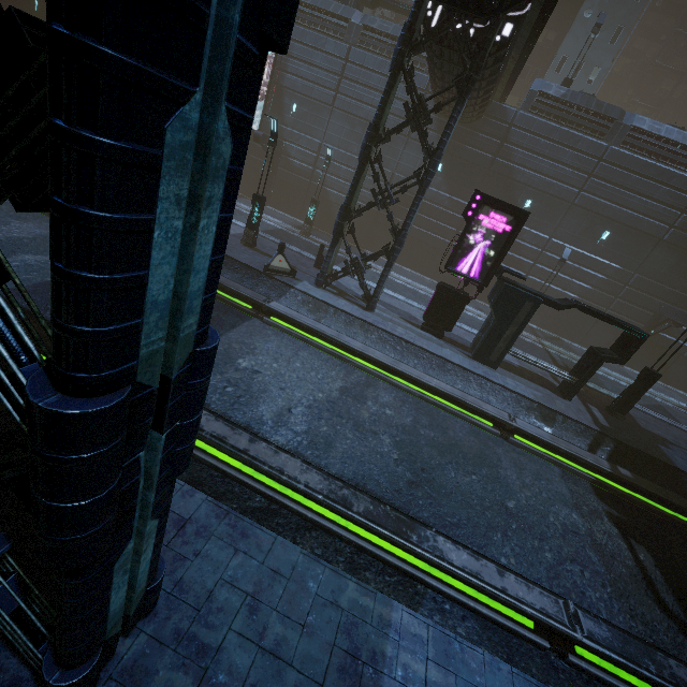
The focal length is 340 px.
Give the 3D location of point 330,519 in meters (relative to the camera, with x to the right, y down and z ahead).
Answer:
(-0.27, 3.48, 6.82)

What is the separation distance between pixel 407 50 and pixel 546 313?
2078 cm

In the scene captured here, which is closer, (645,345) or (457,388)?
(457,388)

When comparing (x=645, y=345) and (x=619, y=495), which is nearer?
(x=619, y=495)

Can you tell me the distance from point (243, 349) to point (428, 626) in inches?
340

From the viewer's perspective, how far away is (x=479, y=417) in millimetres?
12484

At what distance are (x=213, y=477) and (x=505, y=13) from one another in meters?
14.5

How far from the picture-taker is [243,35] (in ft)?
4.71

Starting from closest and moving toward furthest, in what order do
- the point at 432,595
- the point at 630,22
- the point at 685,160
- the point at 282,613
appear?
1. the point at 282,613
2. the point at 432,595
3. the point at 685,160
4. the point at 630,22

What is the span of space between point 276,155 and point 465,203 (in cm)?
1461

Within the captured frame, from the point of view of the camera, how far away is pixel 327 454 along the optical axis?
8.57 metres

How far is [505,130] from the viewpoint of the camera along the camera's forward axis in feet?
74.0

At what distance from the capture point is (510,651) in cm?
591

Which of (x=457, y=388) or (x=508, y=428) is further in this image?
(x=457, y=388)

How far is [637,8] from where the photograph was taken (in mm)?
28734

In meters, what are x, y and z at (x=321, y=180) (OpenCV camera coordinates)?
(-1.72, -12.69, 26.80)

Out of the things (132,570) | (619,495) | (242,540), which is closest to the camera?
(132,570)

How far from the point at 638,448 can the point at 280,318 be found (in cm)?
1462

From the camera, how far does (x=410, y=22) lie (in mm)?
11398

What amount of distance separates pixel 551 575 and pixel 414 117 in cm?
1434

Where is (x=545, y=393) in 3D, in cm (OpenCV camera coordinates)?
(862, 213, 1462)

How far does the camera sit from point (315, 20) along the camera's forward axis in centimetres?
2358

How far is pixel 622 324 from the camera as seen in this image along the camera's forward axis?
13211 mm
